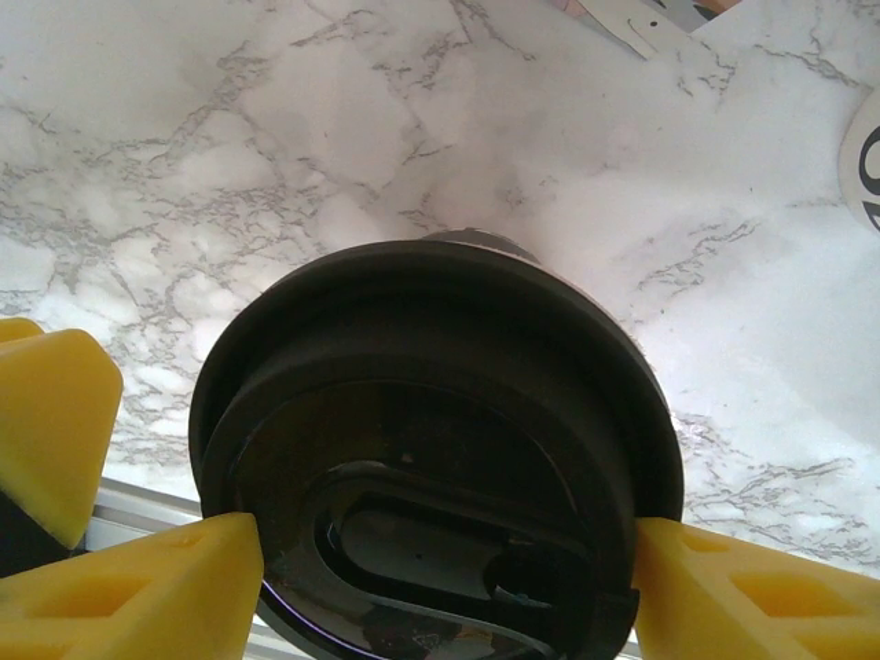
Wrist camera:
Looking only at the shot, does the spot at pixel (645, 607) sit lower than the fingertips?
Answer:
Yes.
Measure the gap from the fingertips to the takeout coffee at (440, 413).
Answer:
Distance is 2.7 cm.
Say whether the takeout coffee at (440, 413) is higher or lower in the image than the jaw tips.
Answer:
In the image, the takeout coffee at (440, 413) appears higher than the jaw tips.
